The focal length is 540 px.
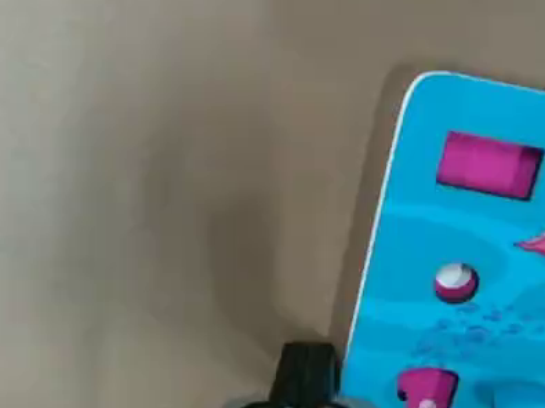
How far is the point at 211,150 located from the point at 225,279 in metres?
0.037

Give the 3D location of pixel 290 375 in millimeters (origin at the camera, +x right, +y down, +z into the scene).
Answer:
(4, 41, 130)

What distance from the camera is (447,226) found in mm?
131

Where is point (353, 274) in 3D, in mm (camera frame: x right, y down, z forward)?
(22, 19, 144)

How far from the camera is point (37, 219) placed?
0.157 metres

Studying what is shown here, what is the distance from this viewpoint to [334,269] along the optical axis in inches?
5.84

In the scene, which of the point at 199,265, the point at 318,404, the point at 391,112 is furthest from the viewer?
the point at 199,265

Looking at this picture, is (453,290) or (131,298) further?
(131,298)

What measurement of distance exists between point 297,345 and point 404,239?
0.042m

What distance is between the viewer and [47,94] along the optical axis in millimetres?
145

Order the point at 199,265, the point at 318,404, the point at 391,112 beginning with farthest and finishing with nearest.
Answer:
the point at 199,265 → the point at 391,112 → the point at 318,404

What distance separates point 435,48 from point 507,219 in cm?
4.6

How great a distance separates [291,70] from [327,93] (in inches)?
0.41

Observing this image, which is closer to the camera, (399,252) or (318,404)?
(318,404)

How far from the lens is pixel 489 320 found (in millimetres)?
138

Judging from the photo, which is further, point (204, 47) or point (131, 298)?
point (131, 298)

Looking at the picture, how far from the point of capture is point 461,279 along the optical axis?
5.45 inches

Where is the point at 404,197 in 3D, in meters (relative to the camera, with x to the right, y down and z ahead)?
(0.033, -0.002, 0.130)

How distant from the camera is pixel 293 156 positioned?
5.54 inches

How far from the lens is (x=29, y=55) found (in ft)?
0.469

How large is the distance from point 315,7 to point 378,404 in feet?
0.354

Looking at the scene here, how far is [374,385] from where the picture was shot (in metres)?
0.147

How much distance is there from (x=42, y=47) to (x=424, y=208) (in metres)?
0.105
